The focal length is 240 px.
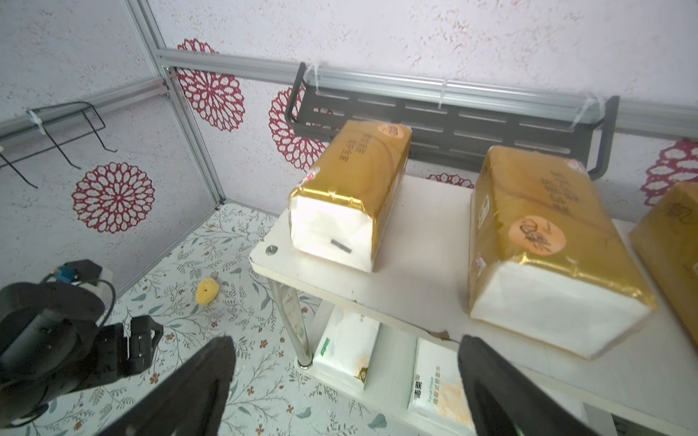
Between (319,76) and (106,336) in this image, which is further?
(319,76)

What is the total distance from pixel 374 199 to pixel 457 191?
0.175 metres

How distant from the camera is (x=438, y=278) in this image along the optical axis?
0.229 metres

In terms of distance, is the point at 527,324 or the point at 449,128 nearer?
the point at 527,324

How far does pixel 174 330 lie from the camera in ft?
1.801

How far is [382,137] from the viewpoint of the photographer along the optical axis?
0.261 metres

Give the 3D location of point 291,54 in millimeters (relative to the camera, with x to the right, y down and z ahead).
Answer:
(-112, -306, 502)

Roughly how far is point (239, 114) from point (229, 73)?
0.111 metres

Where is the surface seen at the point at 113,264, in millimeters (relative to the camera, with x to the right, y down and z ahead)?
(-625, 128, 655)

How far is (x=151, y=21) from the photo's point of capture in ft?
1.861

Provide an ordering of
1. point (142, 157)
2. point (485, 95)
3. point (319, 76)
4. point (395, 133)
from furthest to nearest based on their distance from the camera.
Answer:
point (142, 157), point (319, 76), point (485, 95), point (395, 133)

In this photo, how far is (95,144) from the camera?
554 millimetres

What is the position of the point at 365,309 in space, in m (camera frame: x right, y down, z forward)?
(0.017, 0.077, 0.212)

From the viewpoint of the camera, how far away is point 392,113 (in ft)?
1.448

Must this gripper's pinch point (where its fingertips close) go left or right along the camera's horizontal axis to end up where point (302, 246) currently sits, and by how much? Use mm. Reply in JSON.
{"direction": "left", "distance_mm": 43}

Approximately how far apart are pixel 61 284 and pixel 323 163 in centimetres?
30.3

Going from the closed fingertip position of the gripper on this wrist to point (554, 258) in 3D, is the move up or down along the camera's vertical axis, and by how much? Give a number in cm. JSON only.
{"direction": "up", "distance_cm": 2.6}

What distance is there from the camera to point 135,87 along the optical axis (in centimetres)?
56.9

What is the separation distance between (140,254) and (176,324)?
296 mm

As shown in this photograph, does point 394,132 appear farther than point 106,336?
No

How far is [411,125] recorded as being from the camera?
0.429 meters

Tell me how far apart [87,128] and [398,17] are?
67.4 centimetres

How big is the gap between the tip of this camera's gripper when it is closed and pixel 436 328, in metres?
0.129

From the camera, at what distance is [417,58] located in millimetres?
425

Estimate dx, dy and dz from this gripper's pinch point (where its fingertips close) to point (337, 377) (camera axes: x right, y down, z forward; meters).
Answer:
(-0.015, 0.202, 0.308)

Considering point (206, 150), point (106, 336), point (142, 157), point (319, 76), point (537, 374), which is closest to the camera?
point (537, 374)

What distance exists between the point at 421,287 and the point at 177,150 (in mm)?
809
